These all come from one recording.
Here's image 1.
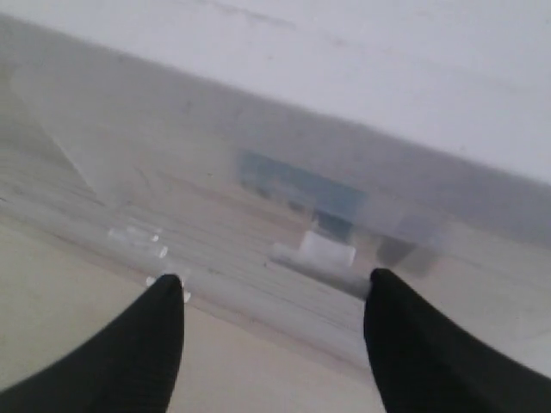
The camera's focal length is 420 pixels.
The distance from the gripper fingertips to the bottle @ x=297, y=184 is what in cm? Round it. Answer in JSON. {"value_cm": 4}
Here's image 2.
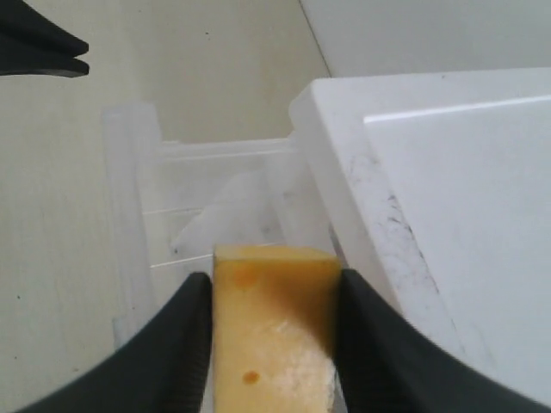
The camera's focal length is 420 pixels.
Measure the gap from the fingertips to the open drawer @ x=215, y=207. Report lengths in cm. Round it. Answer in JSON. {"value_cm": 27}
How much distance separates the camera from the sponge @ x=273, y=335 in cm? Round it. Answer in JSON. {"value_cm": 11}
